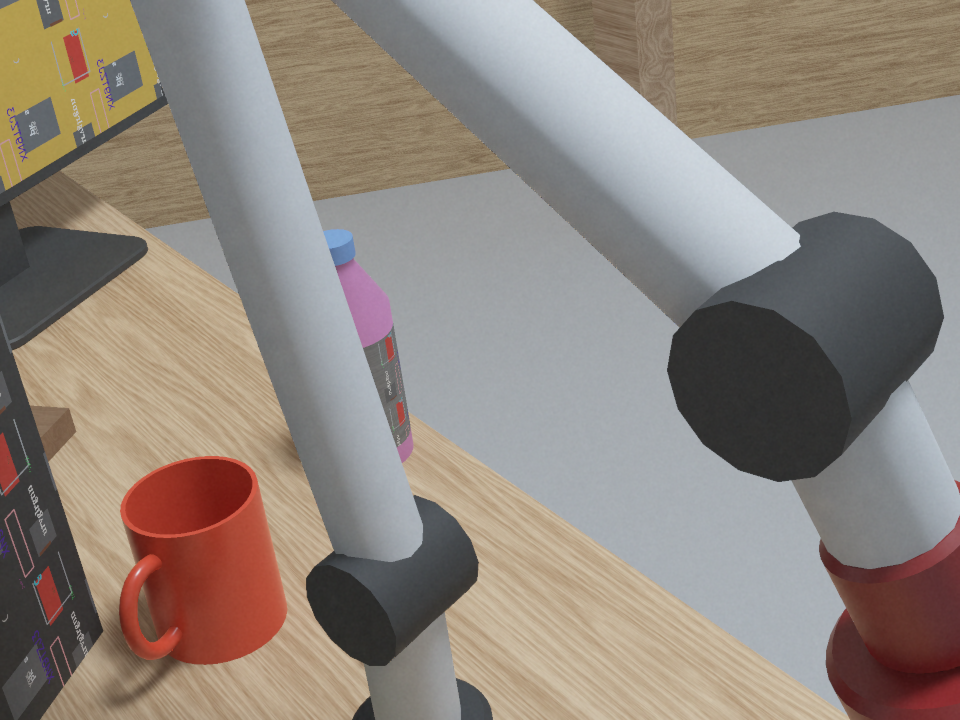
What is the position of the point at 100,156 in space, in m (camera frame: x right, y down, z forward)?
(-0.923, -0.495, 3.454)

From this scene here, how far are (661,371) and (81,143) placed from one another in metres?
1.506

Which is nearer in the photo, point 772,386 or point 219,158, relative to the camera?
point 772,386

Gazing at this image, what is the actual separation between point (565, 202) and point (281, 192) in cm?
19.8

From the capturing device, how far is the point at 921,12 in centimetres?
357.0

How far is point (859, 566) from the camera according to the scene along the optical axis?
1.435ft

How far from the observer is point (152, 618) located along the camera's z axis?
0.861 m

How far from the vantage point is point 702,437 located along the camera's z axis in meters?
0.422

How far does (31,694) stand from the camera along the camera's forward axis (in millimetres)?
817

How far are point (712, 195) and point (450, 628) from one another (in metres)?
0.492

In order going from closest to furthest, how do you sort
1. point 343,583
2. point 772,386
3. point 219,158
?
point 772,386, point 219,158, point 343,583

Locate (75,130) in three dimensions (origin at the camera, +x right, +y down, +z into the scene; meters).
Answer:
(-0.393, -0.223, 1.380)

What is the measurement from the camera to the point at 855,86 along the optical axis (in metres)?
3.643

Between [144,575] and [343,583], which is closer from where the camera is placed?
[343,583]

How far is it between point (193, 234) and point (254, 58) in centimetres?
297.7

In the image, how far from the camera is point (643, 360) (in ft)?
8.945

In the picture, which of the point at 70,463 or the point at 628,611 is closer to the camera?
the point at 628,611

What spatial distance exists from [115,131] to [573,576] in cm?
78.6

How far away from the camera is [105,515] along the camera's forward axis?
3.283 feet

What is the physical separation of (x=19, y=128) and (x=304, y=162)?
7.346 feet

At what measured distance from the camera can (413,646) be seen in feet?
2.262

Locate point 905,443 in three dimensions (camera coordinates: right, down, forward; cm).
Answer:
(12.5, 2.4, 41.6)

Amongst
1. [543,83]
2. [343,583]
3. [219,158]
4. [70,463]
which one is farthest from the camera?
[70,463]
